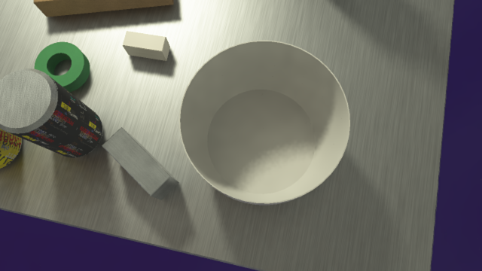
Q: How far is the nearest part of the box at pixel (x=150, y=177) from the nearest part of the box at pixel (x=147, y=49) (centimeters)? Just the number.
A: 11.0
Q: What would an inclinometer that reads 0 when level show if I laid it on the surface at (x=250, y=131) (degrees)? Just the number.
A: 0
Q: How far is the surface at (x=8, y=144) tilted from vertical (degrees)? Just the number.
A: 0
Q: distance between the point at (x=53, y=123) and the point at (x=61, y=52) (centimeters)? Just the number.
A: 15.9
